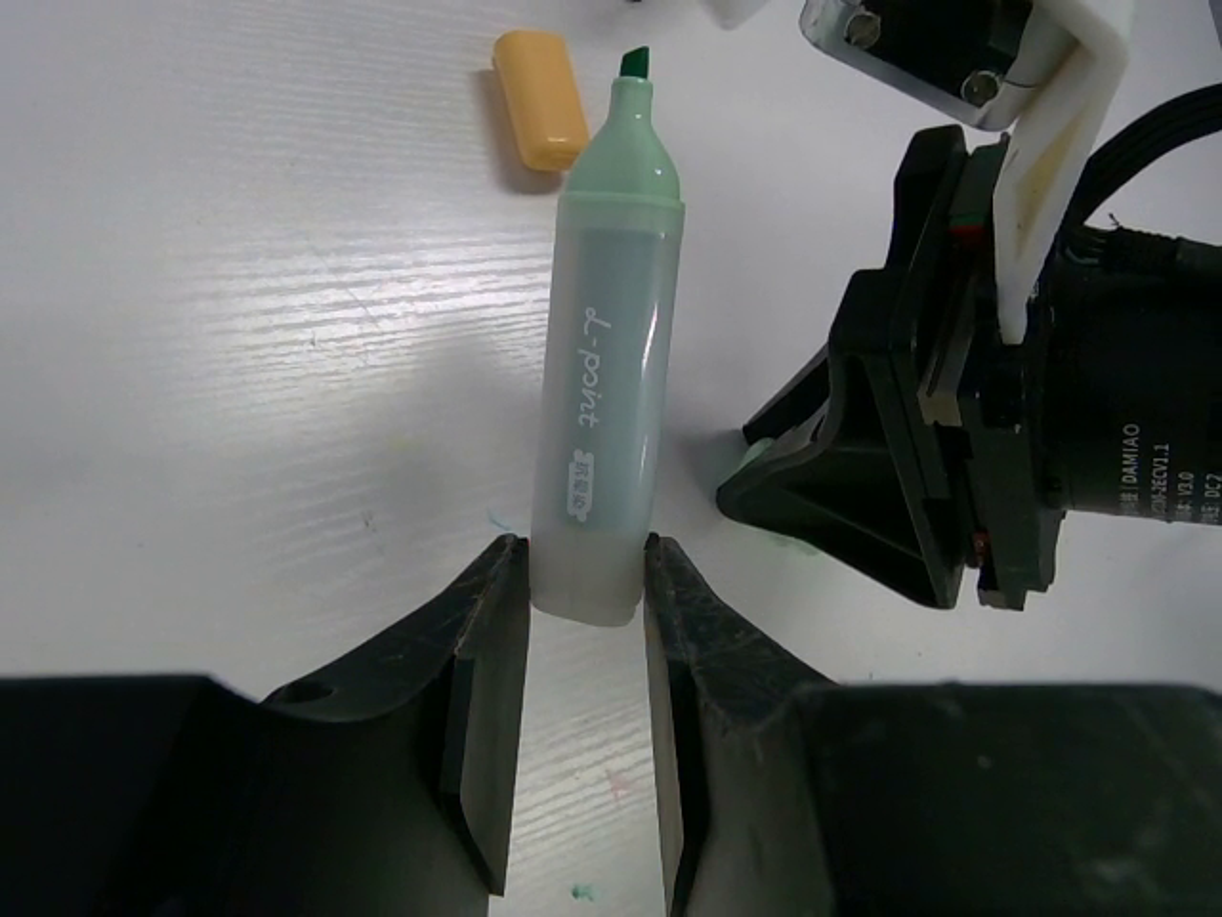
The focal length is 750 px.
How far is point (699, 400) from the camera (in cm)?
25.6
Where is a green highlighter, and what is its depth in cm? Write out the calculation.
Pixel: (608, 383)
Opposite edges: (583, 622), (635, 50)
Apparent size = √((635 - 583)² + (622 - 50)²) = 574 px
Real size ≈ 10.2 cm
Distance = focal length · real size / apparent size = 750 · 10.2 / 574 = 13.3 cm
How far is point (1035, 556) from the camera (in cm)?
16.3
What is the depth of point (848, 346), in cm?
14.1
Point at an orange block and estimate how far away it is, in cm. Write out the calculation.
Pixel: (539, 96)
Opposite edges: (507, 109), (577, 90)
Apparent size = √((577 - 507)² + (109 - 90)²) = 73 px
Real size ≈ 2.3 cm
Distance = focal length · real size / apparent size = 750 · 2.3 / 73 = 23.6 cm
